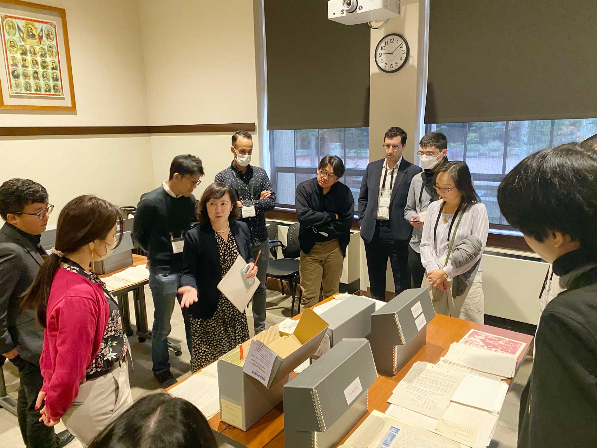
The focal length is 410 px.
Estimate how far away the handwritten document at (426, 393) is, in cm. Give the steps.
Edges: (397, 385), (450, 402)
Physical span ≈ 21.1 cm
Span in pixels = √((450 − 397)² + (402 − 385)²) = 56 px
Depth = focal length × physical span / span in pixels = 410 × 21.1 / 56 = 154.5 cm
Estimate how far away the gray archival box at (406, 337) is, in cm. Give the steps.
Edges: (429, 295), (372, 355)
Physical span ≈ 33.7 cm
Span in pixels = √((429 − 372)² + (355 − 295)²) = 83 px
Depth = focal length × physical span / span in pixels = 410 × 33.7 / 83 = 166.5 cm
